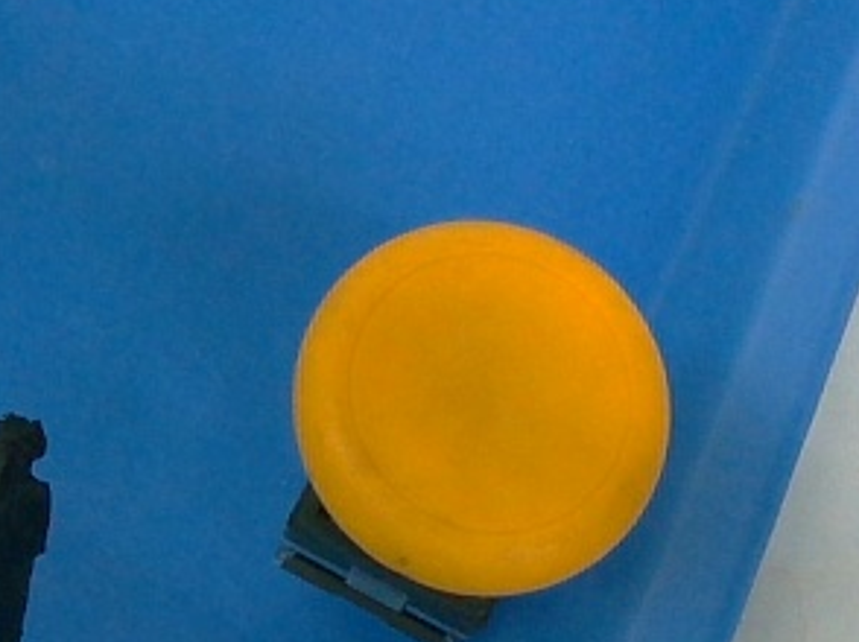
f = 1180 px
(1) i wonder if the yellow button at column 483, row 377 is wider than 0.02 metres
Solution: Yes.
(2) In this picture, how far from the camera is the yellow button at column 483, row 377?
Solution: Approximately 11.8 centimetres.
